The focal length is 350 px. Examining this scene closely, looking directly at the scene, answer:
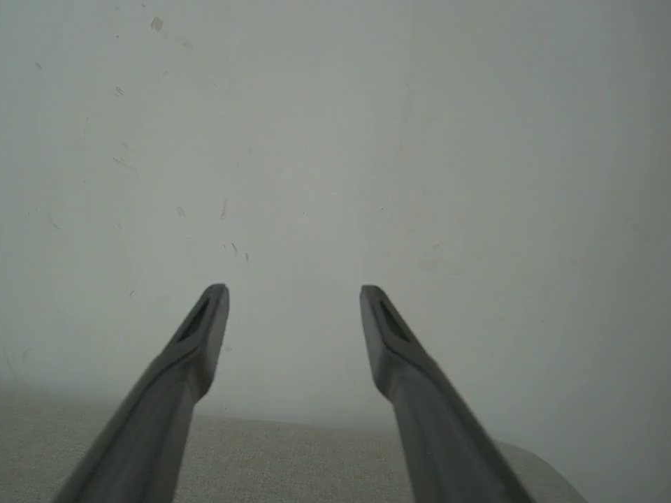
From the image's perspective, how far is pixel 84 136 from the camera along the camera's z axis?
442 mm

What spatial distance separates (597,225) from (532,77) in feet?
0.721

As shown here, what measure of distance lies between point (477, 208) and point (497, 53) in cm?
19.4

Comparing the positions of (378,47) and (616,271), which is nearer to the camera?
(378,47)

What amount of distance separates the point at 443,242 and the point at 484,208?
0.069 metres

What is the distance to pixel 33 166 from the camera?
1.471 ft

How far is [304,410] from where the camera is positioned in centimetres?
56.3

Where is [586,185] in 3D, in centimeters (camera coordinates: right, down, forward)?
(33.4, -8.8, 49.0)

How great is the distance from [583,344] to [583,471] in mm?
247

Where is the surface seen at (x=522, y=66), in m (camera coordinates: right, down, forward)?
(0.232, -0.232, 0.448)

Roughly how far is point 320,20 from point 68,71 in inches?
13.65

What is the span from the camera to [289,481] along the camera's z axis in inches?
13.87

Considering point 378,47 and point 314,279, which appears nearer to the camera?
point 378,47

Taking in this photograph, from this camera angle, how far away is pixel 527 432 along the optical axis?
23.14 inches

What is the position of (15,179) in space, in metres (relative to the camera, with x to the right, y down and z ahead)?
(-0.476, -0.107, 0.452)

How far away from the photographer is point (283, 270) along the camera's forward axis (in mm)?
499

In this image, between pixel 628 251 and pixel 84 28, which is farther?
pixel 628 251

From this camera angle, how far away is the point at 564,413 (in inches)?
22.89

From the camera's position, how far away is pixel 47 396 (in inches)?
21.36

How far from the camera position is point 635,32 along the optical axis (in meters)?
0.447

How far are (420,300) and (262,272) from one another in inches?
9.23
